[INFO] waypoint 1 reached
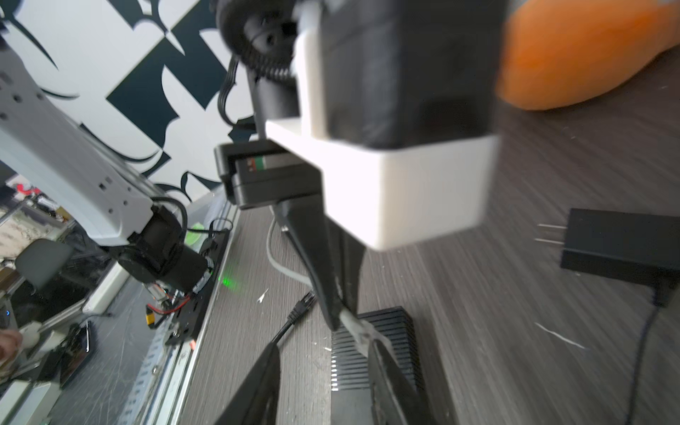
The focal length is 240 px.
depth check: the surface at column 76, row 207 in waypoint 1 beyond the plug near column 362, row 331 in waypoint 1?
yes

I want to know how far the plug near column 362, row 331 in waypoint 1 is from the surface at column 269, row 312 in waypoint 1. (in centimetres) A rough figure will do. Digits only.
21

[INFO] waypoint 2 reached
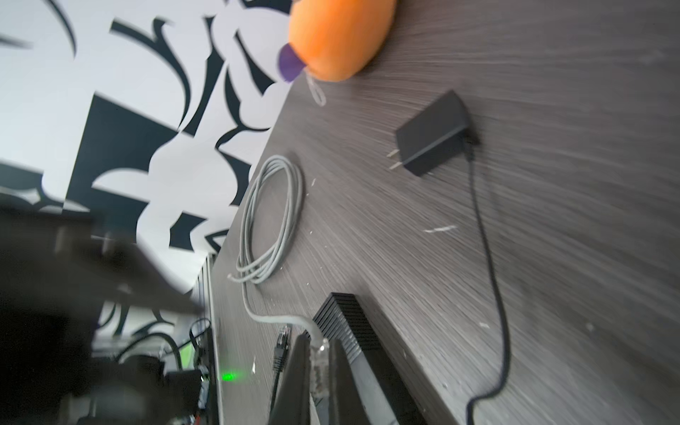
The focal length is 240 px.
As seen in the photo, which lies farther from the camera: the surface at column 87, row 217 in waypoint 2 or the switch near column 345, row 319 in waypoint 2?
switch near column 345, row 319 in waypoint 2

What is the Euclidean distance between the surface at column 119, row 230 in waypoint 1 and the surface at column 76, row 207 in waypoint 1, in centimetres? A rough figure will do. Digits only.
5

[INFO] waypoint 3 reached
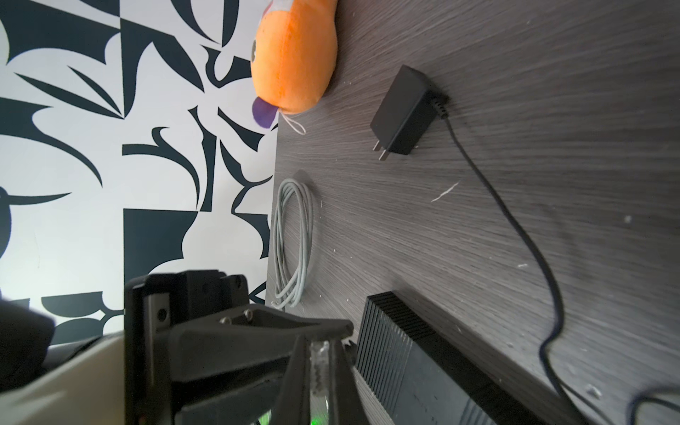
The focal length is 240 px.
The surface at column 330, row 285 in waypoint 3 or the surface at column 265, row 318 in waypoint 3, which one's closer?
surface at column 265, row 318 in waypoint 3

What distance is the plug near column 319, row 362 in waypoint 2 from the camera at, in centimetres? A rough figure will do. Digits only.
8

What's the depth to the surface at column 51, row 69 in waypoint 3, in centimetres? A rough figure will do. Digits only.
41

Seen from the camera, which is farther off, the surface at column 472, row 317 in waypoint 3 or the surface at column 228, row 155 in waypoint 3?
surface at column 228, row 155 in waypoint 3

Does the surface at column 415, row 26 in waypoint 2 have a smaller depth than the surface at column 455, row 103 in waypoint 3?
no

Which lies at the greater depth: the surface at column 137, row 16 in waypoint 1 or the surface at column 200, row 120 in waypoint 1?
surface at column 200, row 120 in waypoint 1

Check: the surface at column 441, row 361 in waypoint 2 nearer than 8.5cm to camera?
no

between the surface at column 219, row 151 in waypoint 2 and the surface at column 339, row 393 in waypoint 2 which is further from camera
surface at column 219, row 151 in waypoint 2

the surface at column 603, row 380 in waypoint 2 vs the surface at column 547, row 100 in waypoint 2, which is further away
surface at column 547, row 100 in waypoint 2

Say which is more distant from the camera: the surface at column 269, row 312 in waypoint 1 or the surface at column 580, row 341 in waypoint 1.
surface at column 269, row 312 in waypoint 1

